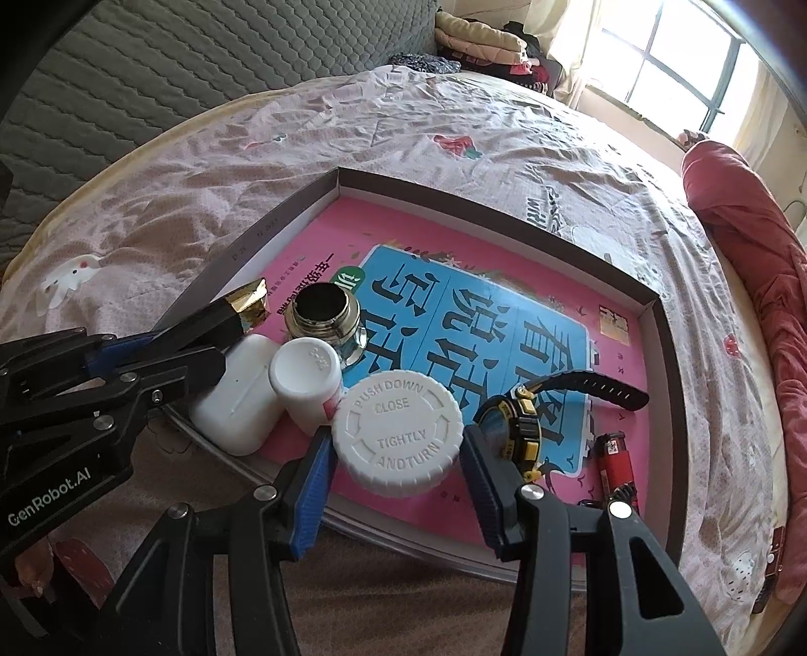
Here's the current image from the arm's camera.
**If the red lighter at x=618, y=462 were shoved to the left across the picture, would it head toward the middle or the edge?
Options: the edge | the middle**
the middle

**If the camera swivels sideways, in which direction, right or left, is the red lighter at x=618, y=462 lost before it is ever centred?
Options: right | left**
left

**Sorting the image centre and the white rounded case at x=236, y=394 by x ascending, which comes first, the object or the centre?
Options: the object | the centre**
the object

